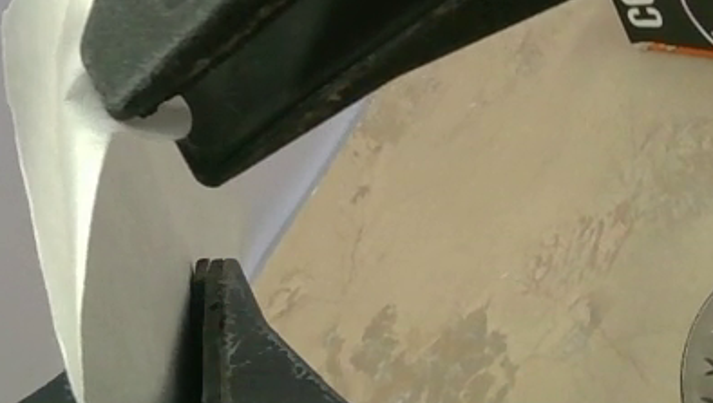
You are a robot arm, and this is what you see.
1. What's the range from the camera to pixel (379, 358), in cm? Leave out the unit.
62.4
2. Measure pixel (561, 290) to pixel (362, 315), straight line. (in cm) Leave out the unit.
17.0
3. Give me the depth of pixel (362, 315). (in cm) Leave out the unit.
66.3
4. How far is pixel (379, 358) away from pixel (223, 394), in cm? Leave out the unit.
54.7
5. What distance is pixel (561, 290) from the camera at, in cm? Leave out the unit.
56.7
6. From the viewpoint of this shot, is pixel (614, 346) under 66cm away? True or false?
true
